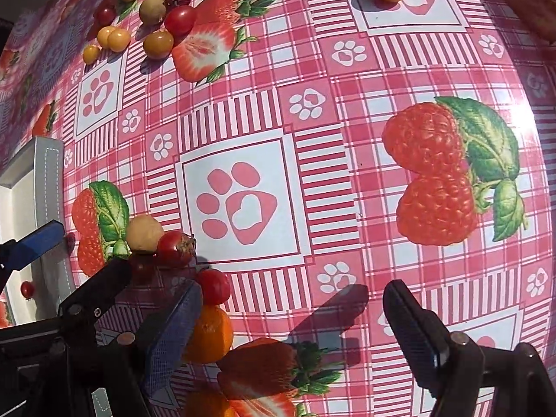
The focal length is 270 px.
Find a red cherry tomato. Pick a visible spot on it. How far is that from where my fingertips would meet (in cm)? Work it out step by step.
Where the fingertips would meet: at (294, 286), depth ≈ 12.9 cm
Red cherry tomato: at (215, 283), depth ≈ 13.6 cm
Ahead = object depth − fingertip depth = 13.6 − 12.9 = 0.7 cm
Right of the fingertips ≈ -4.2 cm
Down from the fingertips ≈ 0.2 cm
Distance = √(ahead² + right² + down²) = √(0.7² + (-4.2)² + 0.2²) = 4.3 cm
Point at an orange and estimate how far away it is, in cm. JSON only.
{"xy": [210, 342], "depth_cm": 12.6}
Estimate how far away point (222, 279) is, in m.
0.138
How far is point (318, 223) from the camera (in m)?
0.138
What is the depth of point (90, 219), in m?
0.177
